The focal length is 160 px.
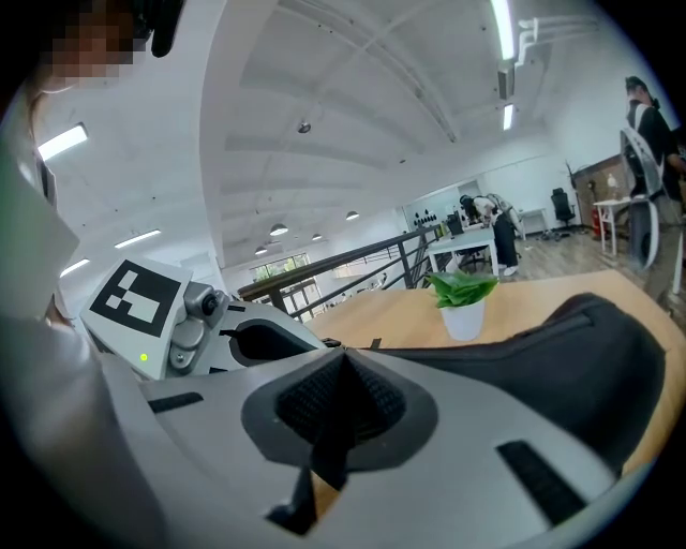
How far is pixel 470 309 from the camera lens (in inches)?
10.55

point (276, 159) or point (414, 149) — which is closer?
point (276, 159)

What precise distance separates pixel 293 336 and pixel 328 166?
16.856 feet

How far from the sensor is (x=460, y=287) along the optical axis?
0.932 ft

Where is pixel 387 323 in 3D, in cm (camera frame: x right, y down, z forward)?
(14.1, 17.8, 51.4)

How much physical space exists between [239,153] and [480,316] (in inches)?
163.14

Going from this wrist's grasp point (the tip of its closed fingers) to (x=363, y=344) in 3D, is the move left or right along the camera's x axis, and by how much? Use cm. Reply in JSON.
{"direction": "right", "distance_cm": 6.1}

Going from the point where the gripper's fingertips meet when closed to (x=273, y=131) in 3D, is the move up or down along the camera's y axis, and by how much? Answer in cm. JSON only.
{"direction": "up", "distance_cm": 268.4}

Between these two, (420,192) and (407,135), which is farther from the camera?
(420,192)

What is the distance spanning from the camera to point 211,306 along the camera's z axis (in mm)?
106

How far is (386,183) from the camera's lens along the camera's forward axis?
6.010m

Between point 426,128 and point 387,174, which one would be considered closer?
point 426,128

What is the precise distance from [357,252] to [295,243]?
6058 mm

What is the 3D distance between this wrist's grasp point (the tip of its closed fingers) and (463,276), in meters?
0.356

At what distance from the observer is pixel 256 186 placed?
3837 mm

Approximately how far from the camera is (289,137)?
2.687 m

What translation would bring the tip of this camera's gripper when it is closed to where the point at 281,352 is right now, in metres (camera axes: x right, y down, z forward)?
(-0.054, 0.026, 0.033)

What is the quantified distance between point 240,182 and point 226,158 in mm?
986

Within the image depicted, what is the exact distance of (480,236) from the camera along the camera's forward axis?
5.269ft

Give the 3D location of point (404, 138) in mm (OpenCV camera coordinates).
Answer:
(1659, -3652, 3626)

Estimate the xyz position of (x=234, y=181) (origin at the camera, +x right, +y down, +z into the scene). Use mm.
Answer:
(-2761, -2193, 3266)

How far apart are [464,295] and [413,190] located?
6476 mm

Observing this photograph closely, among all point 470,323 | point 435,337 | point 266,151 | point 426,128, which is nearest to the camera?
point 470,323

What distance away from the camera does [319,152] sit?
350.2 centimetres

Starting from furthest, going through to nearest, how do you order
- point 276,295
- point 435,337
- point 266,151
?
point 266,151 → point 276,295 → point 435,337

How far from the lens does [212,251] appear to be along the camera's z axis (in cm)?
396.1

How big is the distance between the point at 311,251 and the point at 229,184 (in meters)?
4.071
